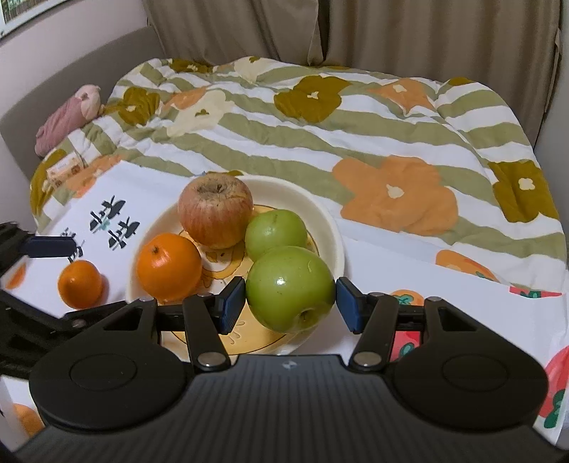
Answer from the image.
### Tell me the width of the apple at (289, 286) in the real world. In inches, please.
about 1.8 inches

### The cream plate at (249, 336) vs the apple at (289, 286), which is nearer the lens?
the apple

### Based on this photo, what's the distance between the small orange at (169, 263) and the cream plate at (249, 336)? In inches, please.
about 3.5 inches

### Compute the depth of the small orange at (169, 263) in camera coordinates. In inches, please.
about 7.8 inches

